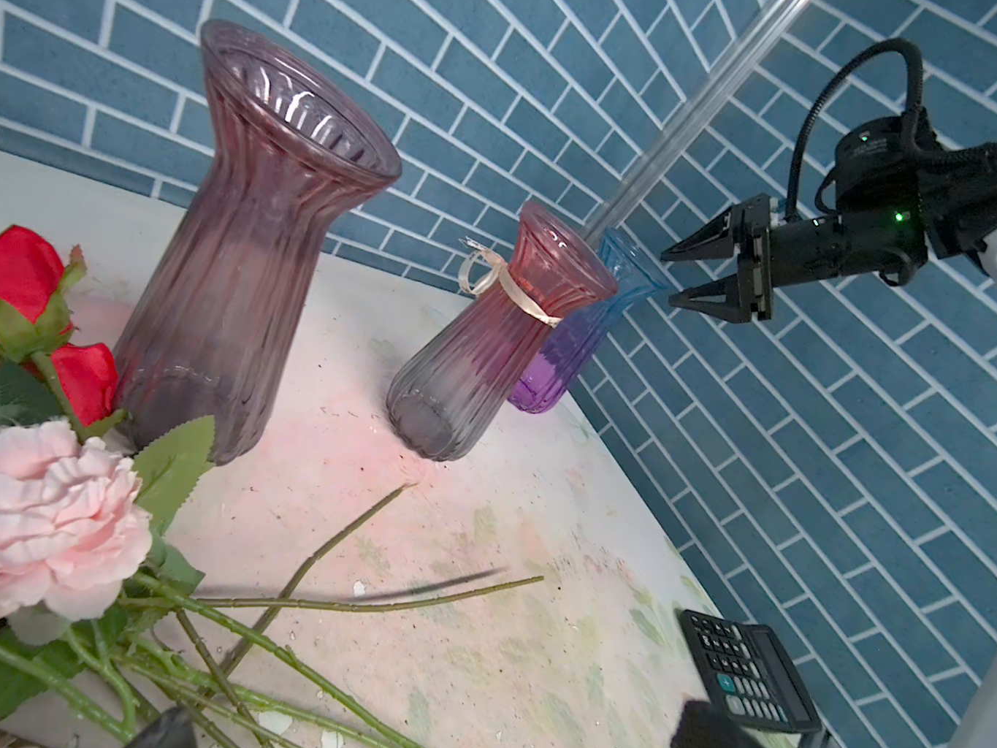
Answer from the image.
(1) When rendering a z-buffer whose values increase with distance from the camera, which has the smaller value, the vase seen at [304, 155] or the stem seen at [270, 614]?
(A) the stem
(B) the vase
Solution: B
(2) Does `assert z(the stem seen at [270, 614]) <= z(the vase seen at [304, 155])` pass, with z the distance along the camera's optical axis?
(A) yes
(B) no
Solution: B
